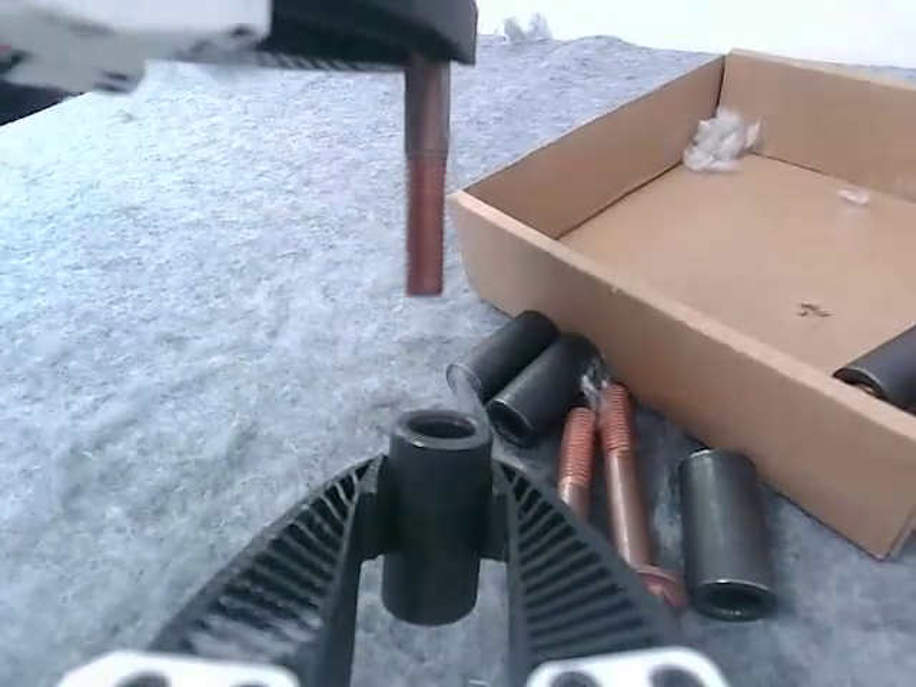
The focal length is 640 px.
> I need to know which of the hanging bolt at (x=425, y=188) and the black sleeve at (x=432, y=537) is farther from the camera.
the hanging bolt
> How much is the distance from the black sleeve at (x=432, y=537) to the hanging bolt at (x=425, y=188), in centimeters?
6.8cm
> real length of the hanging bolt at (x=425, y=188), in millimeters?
46mm
